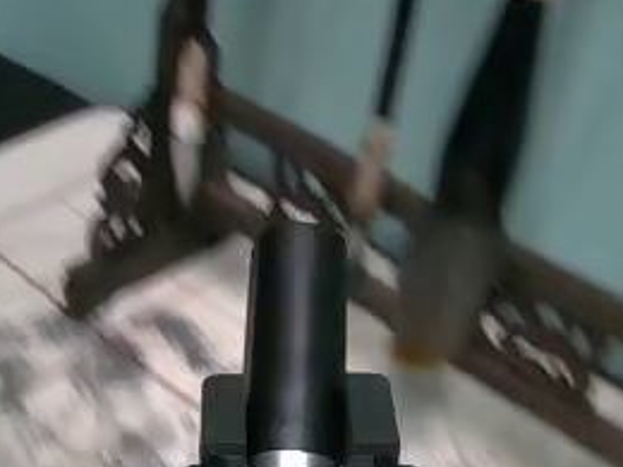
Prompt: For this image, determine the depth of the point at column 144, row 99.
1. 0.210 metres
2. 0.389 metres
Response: 2.

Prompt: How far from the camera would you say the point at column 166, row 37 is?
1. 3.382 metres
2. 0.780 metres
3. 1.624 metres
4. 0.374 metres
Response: 4.

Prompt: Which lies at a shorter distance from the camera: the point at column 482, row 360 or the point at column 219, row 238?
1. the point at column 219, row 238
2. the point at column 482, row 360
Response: 2.

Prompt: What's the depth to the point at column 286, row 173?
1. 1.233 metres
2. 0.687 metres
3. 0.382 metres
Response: 3.

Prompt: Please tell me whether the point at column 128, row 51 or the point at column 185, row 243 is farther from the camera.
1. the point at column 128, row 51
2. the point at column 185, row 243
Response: 1.

